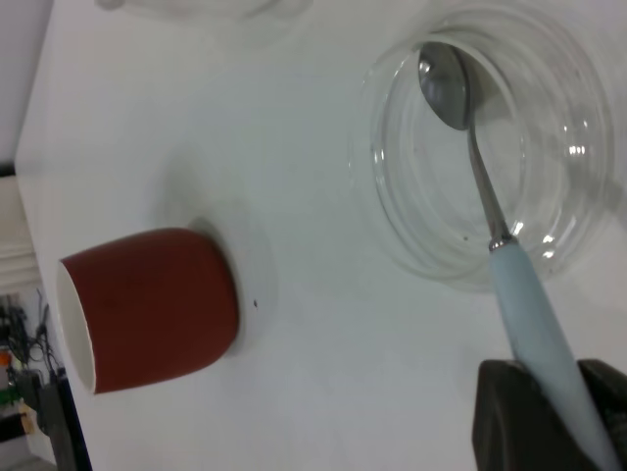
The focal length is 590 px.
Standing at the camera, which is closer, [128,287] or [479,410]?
[479,410]

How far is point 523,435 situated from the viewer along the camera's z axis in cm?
9.4

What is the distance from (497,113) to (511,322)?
79 mm

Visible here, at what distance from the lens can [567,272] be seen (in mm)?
176

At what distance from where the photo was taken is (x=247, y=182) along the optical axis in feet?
1.07

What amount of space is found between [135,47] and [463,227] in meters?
0.31

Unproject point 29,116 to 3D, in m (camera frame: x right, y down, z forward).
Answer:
(-0.352, -0.159, 0.762)

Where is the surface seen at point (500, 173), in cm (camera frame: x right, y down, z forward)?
(6.0, -2.1, 18.7)

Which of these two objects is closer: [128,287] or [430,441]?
[430,441]

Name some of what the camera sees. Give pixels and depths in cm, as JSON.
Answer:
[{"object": "cup lid", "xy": [401, 226], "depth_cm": 23.0}]

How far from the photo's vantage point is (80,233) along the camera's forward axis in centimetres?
66.7

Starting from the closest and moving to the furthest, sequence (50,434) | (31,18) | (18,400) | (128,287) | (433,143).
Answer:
(433,143) < (128,287) < (31,18) < (50,434) < (18,400)

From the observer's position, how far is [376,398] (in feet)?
0.88

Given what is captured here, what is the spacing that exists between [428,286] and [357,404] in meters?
0.09

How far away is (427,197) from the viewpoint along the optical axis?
0.21 metres

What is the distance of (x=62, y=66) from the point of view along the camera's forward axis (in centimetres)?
59.0

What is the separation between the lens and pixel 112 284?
0.33 m
